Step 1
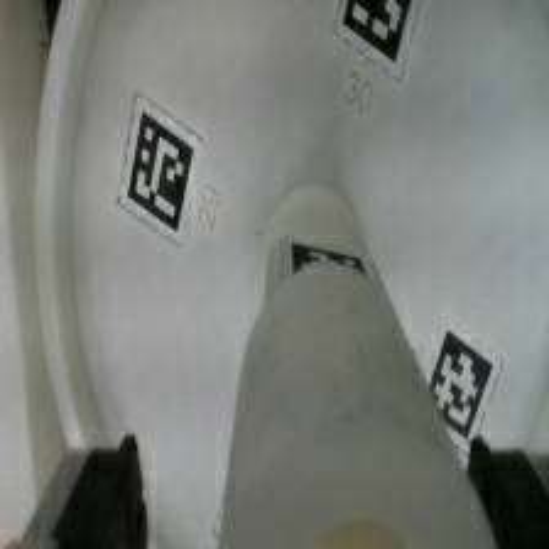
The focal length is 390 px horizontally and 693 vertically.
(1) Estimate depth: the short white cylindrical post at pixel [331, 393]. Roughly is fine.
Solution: 6 centimetres
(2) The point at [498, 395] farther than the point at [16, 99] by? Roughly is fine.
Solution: 2 centimetres
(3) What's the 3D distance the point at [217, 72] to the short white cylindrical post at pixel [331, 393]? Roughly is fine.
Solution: 10 centimetres
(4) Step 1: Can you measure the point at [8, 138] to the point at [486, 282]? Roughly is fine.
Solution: 17 centimetres
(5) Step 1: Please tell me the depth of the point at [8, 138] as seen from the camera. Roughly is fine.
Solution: 13 centimetres
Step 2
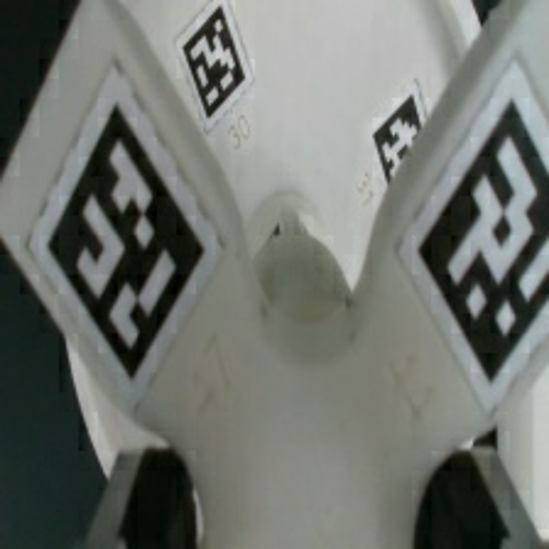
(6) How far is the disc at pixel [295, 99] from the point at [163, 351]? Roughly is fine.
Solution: 13 centimetres
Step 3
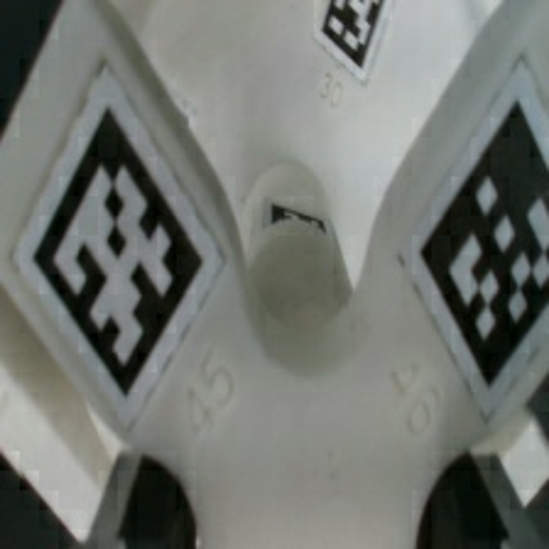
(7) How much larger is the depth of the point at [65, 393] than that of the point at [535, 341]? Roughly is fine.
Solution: 12 centimetres
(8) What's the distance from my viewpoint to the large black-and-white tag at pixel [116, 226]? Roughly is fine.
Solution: 6 centimetres
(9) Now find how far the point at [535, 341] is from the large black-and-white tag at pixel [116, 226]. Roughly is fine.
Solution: 7 centimetres
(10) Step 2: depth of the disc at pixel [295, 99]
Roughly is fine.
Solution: 18 centimetres
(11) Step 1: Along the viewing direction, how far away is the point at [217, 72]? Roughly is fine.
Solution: 14 centimetres
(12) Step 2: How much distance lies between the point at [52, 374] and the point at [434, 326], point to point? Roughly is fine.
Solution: 19 centimetres
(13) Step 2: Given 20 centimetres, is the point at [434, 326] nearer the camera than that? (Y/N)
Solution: Y
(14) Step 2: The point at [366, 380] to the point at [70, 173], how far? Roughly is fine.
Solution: 5 centimetres
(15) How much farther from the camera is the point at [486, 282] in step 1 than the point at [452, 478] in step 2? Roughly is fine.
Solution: 8 centimetres
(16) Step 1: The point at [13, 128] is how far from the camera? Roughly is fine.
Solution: 13 centimetres
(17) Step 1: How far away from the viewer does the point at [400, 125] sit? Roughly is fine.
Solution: 14 centimetres
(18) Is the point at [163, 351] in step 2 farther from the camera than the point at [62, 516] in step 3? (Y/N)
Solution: N
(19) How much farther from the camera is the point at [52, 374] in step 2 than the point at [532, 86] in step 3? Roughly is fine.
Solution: 13 centimetres
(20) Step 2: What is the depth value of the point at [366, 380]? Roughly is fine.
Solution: 7 centimetres
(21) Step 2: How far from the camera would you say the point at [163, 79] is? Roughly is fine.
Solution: 6 centimetres
